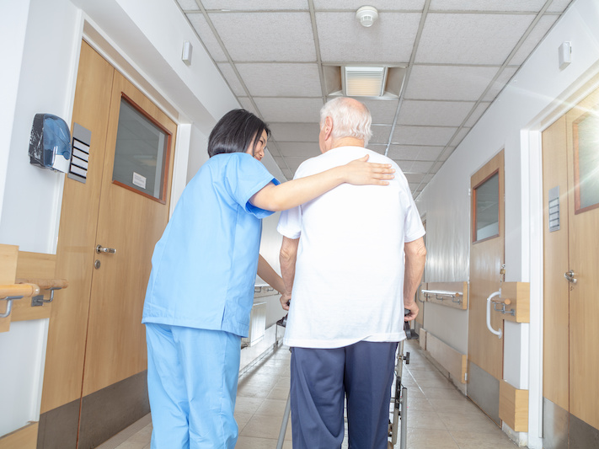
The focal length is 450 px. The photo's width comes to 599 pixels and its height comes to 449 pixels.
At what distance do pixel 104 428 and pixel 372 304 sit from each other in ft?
6.82

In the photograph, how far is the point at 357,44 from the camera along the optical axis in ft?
10.6

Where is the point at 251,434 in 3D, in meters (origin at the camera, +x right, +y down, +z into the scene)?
(-0.31, 1.35, 2.91)

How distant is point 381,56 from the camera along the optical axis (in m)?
3.39

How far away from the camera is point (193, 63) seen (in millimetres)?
3245

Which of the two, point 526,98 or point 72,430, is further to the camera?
point 526,98

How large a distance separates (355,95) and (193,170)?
1605 mm

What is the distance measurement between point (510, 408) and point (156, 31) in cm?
335

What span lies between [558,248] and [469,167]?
207 cm

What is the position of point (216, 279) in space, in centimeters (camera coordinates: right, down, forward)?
(-24, 16, 134)

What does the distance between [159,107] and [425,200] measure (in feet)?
17.5

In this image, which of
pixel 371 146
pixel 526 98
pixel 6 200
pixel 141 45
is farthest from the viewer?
pixel 371 146

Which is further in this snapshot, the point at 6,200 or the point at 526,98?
the point at 526,98

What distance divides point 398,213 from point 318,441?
0.71 meters

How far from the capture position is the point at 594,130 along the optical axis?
249cm

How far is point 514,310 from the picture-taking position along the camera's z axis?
3172mm

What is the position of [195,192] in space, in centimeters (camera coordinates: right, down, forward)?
(-32, -10, 141)

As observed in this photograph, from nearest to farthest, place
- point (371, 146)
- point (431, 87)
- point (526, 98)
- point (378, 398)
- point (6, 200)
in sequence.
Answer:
point (378, 398)
point (6, 200)
point (526, 98)
point (431, 87)
point (371, 146)

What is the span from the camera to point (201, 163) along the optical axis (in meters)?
3.96

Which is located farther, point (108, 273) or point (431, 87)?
point (431, 87)

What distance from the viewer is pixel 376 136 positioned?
5.22 m

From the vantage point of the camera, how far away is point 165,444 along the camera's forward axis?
127cm

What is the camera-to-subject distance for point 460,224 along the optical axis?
5.12 m
